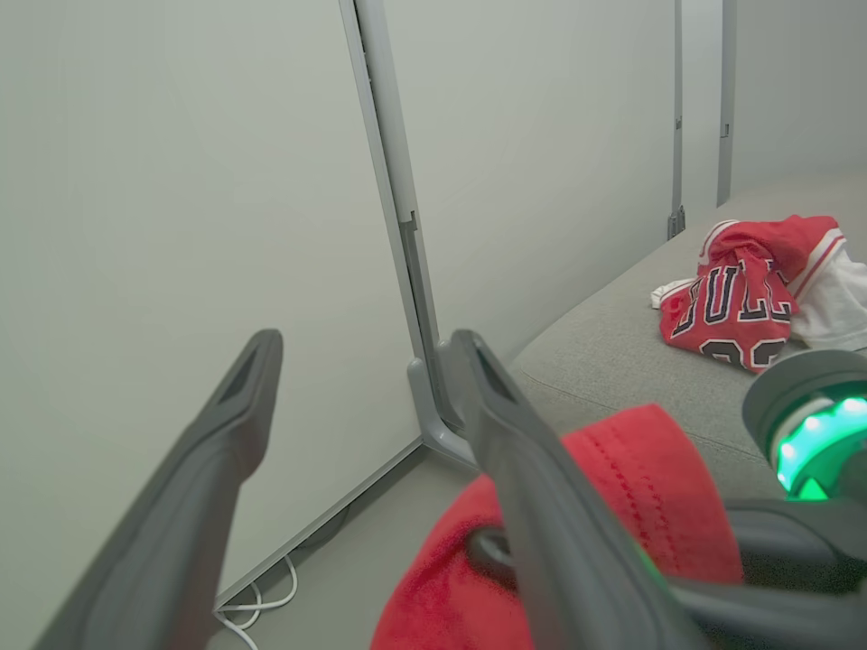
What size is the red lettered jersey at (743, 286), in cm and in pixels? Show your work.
Actual size ≈ 14.2 cm
Edge pixels: (704, 354), (781, 221)
Size in pixels = sqrt((781 - 704)^2 + (354 - 221)^2) = 154 px
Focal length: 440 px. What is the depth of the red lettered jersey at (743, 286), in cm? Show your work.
Depth = focal length * actual size / size in pixels = 440 * 14.2 / 154 = 40.6 cm
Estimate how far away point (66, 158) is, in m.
0.453
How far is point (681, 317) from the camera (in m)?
0.470
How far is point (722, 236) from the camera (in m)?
0.434
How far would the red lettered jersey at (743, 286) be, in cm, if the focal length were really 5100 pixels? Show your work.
Depth = focal length * actual size / size in pixels = 5100 * 14.2 / 154 = 470.3 cm
